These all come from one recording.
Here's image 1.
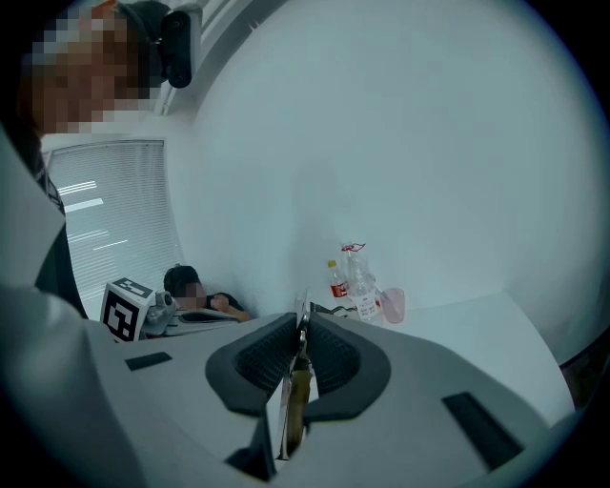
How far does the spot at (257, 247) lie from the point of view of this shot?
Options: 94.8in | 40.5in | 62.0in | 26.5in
26.5in
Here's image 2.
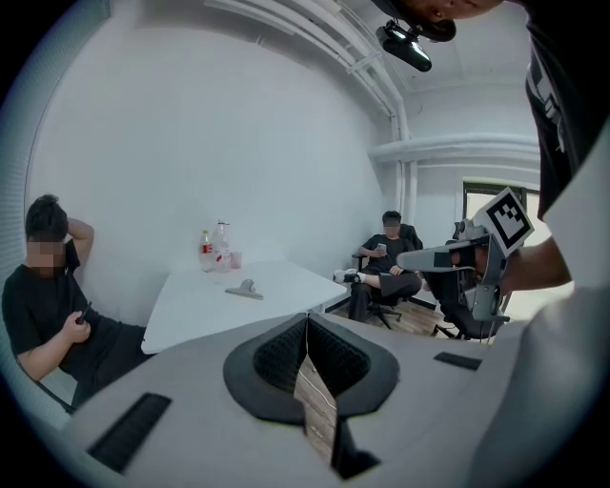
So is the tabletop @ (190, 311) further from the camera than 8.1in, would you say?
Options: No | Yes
Yes
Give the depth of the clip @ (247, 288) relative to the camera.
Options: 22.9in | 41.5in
22.9in
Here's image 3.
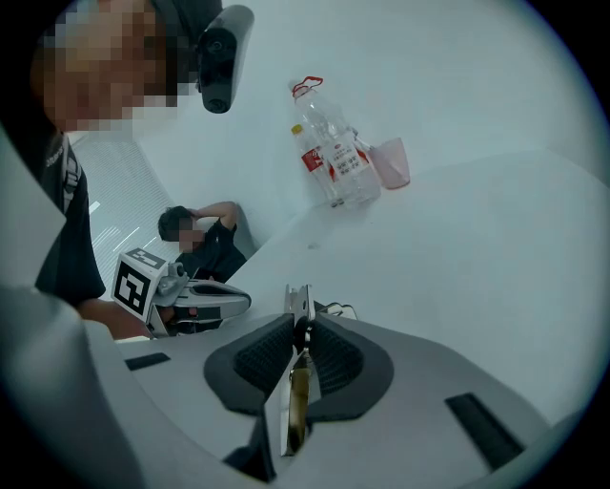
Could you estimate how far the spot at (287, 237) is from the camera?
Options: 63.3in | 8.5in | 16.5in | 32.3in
16.5in
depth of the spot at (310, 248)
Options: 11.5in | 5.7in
11.5in
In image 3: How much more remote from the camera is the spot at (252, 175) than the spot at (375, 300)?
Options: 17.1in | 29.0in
17.1in
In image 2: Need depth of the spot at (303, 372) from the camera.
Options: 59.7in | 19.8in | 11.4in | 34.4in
34.4in
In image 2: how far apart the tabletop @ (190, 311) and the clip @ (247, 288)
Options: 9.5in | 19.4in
9.5in
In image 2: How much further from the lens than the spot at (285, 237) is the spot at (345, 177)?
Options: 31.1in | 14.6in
14.6in
